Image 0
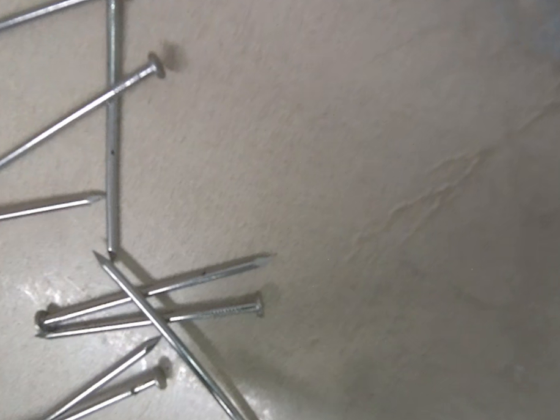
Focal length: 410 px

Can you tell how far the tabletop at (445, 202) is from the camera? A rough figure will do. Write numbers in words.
Twelve centimetres
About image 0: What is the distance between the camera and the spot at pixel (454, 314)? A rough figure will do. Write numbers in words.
Twelve centimetres
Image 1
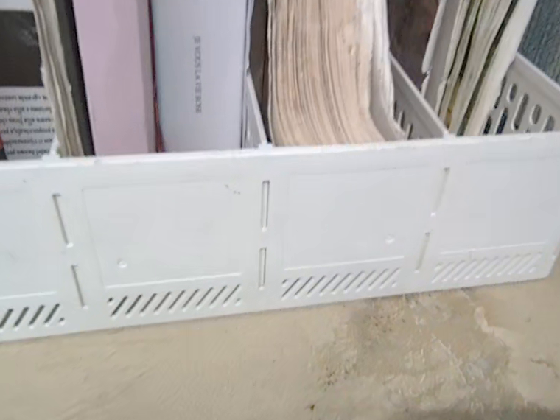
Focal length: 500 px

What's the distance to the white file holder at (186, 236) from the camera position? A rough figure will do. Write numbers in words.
Twenty-one centimetres
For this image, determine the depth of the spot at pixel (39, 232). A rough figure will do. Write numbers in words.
Twenty centimetres
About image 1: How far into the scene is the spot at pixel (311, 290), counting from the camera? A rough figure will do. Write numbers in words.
Twenty-five centimetres
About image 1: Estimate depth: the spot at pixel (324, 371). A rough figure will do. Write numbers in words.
Twenty-three centimetres
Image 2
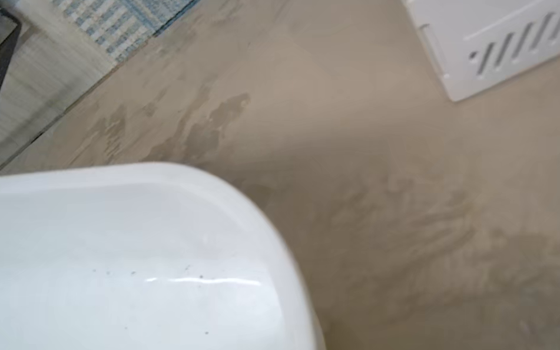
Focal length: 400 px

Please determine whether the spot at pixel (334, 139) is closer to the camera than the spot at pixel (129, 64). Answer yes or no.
Yes
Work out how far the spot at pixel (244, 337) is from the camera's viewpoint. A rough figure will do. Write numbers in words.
Fourteen centimetres
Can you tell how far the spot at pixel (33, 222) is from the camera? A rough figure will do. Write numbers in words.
Fifteen centimetres
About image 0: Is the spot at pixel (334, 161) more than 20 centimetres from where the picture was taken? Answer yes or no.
No
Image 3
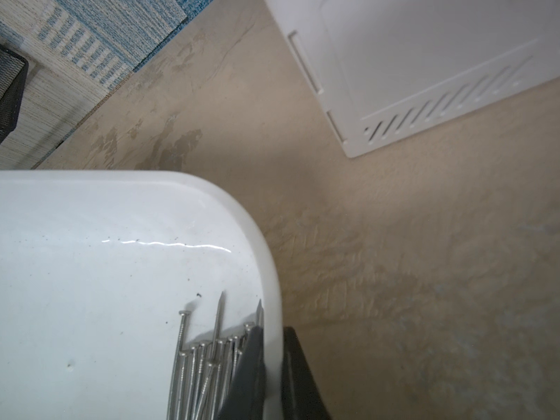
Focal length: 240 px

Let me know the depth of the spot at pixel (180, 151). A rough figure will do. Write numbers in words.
Twenty-three centimetres
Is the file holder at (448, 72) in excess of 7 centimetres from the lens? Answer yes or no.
Yes
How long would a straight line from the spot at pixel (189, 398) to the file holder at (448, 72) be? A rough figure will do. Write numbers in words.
Nineteen centimetres
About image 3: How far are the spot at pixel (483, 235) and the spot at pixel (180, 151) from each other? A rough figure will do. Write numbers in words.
Twenty-three centimetres
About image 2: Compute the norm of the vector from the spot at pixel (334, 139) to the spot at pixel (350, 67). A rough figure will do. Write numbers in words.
Five centimetres
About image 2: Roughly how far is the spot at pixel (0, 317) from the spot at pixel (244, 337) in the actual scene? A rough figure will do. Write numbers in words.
Eleven centimetres
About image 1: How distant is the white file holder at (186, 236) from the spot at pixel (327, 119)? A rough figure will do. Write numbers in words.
Eight centimetres
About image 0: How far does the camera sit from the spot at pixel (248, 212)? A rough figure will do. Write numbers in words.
Twelve centimetres
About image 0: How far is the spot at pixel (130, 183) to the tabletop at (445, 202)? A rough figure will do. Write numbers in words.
Eight centimetres
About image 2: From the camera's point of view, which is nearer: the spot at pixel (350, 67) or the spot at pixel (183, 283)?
The spot at pixel (183, 283)
